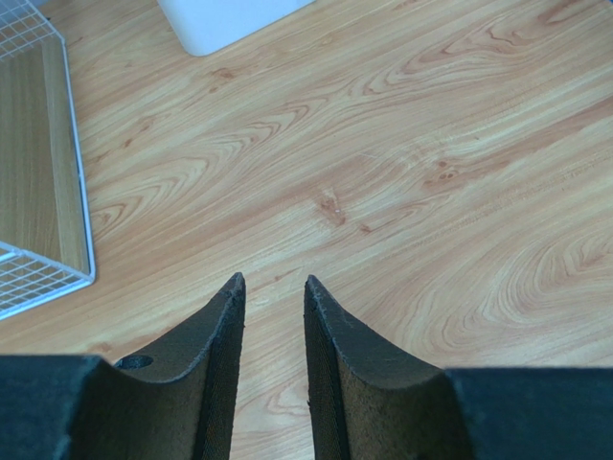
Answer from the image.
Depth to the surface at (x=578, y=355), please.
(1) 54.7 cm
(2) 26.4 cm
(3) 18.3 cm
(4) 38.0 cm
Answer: (2)
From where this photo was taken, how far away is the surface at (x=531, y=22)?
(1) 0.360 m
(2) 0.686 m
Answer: (1)
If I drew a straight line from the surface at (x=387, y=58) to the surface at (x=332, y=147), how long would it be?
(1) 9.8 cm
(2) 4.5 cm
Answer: (1)
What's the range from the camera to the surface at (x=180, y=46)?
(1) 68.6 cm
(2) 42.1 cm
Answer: (2)
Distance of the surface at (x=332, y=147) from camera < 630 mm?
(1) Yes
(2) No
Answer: (1)
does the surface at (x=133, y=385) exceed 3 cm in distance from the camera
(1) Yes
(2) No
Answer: (1)
